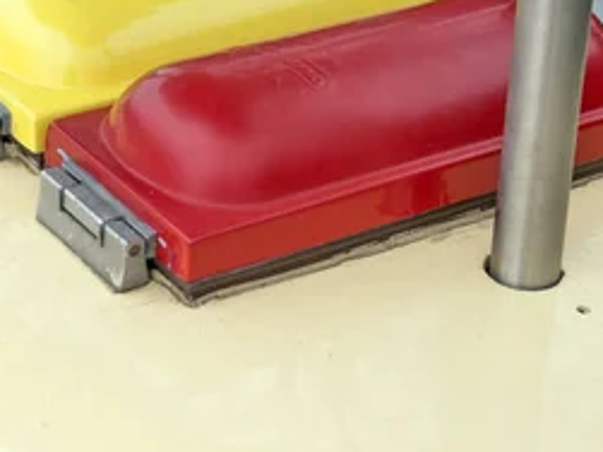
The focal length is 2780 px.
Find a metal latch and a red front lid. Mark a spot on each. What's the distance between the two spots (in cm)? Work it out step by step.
Metal latch: pixel (94, 227), depth ≈ 154.0 cm
Red front lid: pixel (337, 131), depth ≈ 155.8 cm
Gap across the image ≈ 14.5 cm
Depth gap = 155.8 - 154.0 = 1.8 cm
Distance = √(gap across the image² + depth gap²) = √(14.5² + 1.8²) = 14.6 cm
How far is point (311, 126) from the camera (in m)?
1.551
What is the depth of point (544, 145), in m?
1.478
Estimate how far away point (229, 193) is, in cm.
152.4
